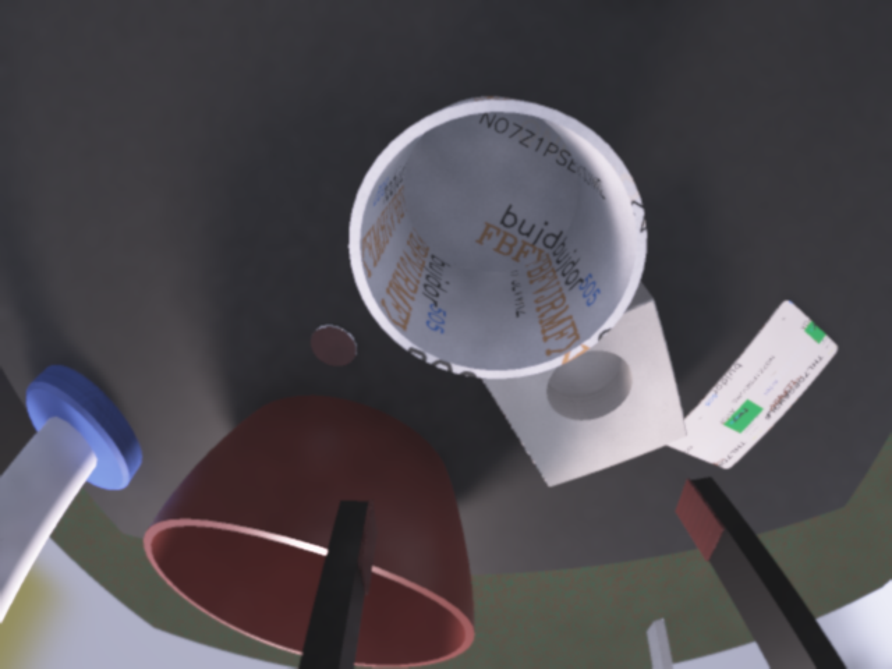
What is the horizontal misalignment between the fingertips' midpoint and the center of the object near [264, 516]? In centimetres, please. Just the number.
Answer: 11.6
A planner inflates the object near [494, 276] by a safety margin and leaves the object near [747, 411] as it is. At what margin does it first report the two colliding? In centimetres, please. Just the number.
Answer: 9.6
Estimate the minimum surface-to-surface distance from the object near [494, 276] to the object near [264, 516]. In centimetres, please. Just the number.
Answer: 6.0
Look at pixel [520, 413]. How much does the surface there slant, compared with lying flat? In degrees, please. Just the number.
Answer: 0
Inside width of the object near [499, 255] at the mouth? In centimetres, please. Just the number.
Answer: 5.4
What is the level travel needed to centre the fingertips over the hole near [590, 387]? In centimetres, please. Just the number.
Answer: 2.1
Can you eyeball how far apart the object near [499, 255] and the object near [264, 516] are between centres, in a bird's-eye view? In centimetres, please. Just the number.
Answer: 15.7
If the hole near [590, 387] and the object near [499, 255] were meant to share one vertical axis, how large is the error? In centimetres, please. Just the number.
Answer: 6.6
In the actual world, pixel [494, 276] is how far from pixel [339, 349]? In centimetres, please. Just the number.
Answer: 6.6
